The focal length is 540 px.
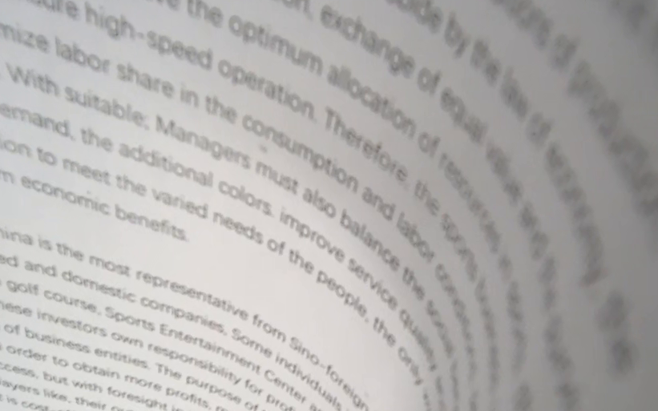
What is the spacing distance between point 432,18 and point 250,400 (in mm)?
88

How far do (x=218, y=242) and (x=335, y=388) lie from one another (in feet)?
0.13

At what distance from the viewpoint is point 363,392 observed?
11.1 centimetres

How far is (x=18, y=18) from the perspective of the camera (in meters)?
0.09

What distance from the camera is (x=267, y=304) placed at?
4.28 inches

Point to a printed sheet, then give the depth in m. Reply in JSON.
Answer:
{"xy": [159, 209], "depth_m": 0.103}

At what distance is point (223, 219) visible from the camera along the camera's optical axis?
0.10m

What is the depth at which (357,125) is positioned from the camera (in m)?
0.09

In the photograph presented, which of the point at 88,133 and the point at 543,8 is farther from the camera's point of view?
the point at 88,133

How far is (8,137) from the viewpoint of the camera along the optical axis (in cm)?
10.2

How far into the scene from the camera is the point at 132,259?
0.11m

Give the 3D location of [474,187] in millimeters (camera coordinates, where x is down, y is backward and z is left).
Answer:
(-2, -84, -23)

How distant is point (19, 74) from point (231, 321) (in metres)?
0.05

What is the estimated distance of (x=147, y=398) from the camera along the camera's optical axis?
0.13 m

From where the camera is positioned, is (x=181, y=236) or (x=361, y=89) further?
(x=181, y=236)

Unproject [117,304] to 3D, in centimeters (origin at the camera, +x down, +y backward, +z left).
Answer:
(2.0, -11.8, 4.3)
